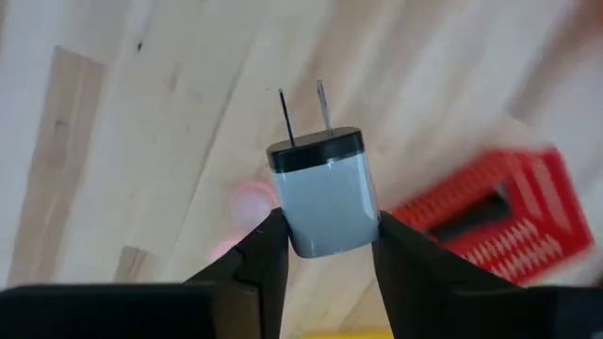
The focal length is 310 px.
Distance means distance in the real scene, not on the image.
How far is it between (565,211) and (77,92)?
40.9 centimetres

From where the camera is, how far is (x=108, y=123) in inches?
9.87

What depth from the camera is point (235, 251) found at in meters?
0.07

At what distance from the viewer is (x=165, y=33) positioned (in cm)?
23.2

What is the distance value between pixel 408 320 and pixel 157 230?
10.45 inches

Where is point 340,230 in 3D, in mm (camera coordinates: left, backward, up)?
(-11, -90, -18)

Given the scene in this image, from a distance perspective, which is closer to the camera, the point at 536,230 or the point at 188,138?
the point at 188,138

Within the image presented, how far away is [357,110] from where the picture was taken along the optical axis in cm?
26.2

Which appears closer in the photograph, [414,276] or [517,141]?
[414,276]

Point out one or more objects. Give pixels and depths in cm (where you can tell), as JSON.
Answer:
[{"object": "grey charger plug", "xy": [321, 200], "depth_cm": 8.8}, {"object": "prongs", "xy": [325, 107]}]

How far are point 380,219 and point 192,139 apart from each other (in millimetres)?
206

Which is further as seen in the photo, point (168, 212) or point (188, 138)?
point (168, 212)

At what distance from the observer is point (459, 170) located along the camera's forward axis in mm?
280

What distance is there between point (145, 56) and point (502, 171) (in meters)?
0.29

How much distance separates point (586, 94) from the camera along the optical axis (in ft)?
0.89

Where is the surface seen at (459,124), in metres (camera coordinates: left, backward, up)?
(-0.141, -0.272, 0.041)

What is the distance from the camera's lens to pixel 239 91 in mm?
250

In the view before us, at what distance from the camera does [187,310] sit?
36 mm
